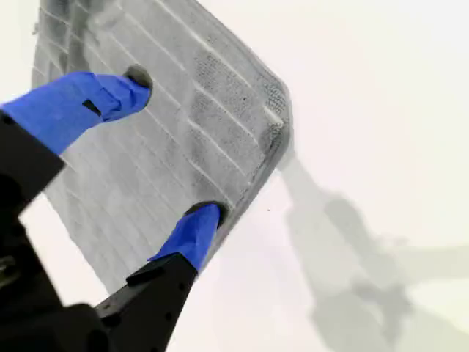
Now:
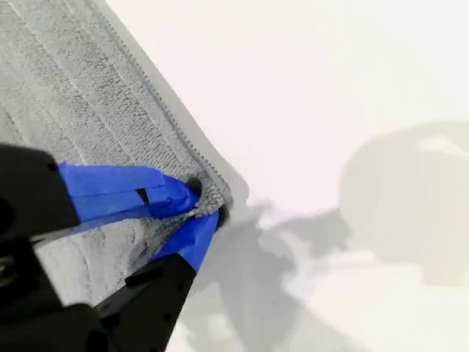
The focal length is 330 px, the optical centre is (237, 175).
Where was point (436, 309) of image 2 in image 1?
out of view
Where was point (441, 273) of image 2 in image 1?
out of view
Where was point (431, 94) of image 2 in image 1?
out of view
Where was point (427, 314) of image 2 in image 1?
out of view
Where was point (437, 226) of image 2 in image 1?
out of view
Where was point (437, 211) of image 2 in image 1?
out of view
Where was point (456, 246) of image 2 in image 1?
out of view
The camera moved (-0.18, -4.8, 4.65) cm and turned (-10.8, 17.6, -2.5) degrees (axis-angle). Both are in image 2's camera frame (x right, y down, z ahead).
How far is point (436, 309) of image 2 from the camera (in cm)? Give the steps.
Same point in image 1: out of view, so can't triangulate
Depth ≈ 13.6 cm
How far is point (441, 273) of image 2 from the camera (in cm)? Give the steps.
Same point in image 1: out of view, so can't triangulate
Depth ≈ 13.1 cm
